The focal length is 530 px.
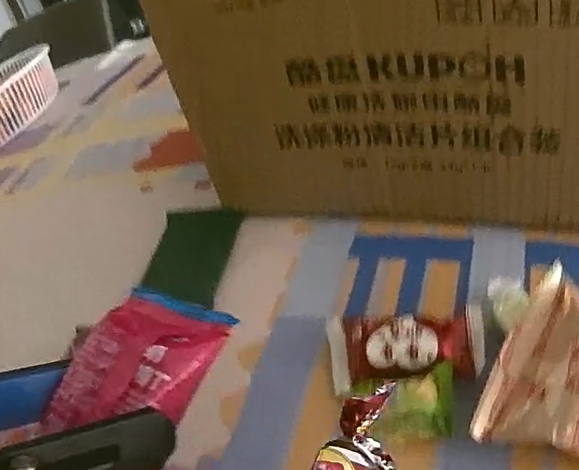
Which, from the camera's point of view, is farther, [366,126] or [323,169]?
[323,169]

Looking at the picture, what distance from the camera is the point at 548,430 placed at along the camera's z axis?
14.4 cm

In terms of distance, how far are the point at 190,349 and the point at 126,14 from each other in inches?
78.69

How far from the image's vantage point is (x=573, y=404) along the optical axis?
0.14 m

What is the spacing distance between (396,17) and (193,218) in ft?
0.57

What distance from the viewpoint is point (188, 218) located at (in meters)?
0.32

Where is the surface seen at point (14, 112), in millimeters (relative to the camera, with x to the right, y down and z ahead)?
(-369, -182, 636)

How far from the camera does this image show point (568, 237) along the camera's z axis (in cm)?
23.3

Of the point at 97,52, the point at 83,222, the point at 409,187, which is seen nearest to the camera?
the point at 409,187

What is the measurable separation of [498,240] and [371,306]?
7.3 cm

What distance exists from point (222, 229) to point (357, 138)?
0.10m

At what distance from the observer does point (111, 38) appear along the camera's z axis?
2.874 feet

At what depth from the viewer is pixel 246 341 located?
0.24 metres

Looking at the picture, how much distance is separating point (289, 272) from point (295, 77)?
0.10 m

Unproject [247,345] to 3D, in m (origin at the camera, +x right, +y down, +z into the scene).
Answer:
(-0.019, 0.050, 0.239)

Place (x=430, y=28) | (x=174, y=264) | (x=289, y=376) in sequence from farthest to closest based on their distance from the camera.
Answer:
(x=174, y=264), (x=289, y=376), (x=430, y=28)

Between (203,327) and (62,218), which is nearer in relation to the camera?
(203,327)

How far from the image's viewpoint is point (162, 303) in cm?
16.1

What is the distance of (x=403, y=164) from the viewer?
0.803 feet

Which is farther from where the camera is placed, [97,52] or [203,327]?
[97,52]

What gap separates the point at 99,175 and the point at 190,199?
12.9 centimetres

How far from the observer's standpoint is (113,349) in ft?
0.49

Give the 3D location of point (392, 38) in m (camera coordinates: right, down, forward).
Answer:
(0.039, -0.082, 0.202)
